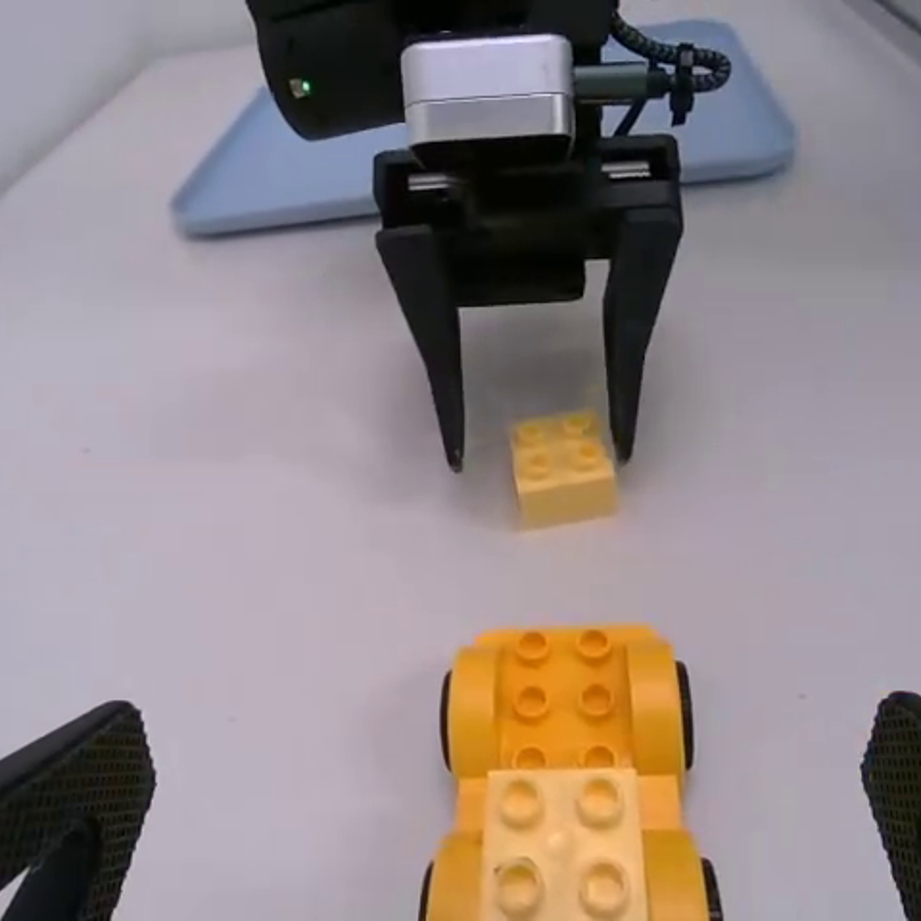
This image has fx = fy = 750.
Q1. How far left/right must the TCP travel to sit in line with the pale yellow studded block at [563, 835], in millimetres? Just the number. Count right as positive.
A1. 11

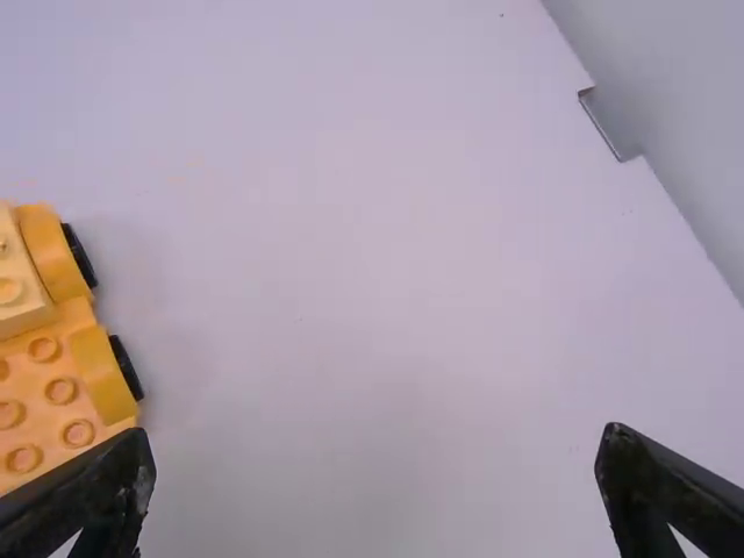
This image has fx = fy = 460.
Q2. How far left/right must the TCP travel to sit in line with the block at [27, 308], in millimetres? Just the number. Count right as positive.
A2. -111

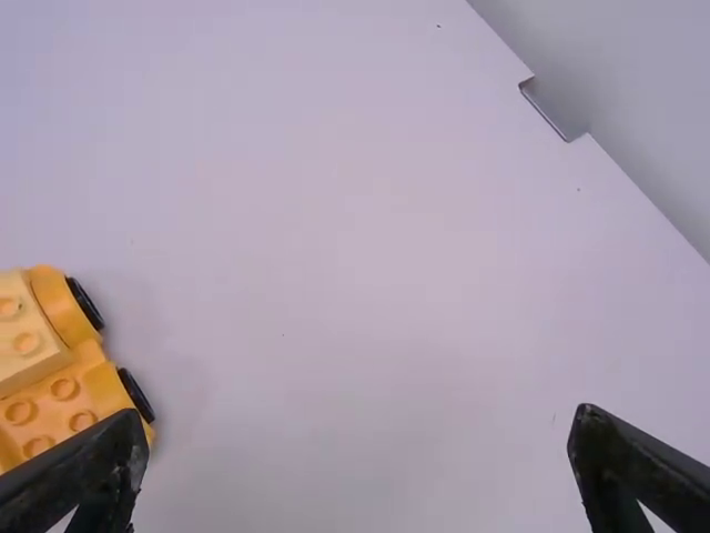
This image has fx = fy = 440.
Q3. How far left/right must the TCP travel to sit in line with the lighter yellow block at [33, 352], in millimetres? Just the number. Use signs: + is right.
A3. -120

